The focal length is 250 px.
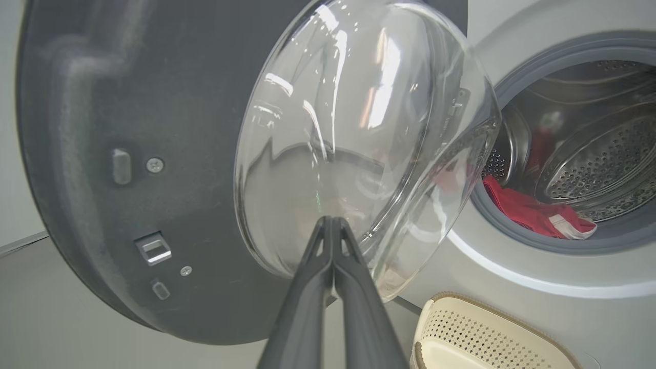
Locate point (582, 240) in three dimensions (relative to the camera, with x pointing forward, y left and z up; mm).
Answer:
(388, -410, -71)

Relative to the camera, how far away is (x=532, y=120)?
59.6cm

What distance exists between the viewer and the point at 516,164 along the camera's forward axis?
0.645 m

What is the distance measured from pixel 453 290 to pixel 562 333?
7.67 inches

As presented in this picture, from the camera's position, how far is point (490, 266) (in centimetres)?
46.6

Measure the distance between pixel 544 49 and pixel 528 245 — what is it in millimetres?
311

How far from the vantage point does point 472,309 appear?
0.495 meters

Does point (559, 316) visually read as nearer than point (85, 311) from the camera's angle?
Yes

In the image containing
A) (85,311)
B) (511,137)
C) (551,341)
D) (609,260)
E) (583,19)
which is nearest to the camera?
(583,19)

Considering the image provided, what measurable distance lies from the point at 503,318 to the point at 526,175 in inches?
15.29

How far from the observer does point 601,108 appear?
51.9cm

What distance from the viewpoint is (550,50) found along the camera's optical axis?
33.2 centimetres

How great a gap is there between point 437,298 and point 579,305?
0.751ft

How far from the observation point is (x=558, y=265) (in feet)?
1.360

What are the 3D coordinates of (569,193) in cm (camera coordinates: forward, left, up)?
(61.2, -60.7, 0.7)

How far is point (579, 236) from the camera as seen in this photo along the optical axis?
392 millimetres

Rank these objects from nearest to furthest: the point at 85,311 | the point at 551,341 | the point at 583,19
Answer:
1. the point at 583,19
2. the point at 551,341
3. the point at 85,311

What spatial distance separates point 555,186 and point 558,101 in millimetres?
214

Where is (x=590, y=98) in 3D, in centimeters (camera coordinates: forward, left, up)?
(51.9, -57.1, 21.4)

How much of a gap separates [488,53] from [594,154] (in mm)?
447

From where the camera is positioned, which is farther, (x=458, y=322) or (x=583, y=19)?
(x=458, y=322)

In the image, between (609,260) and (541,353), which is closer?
(609,260)

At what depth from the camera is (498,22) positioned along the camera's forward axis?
0.341 metres
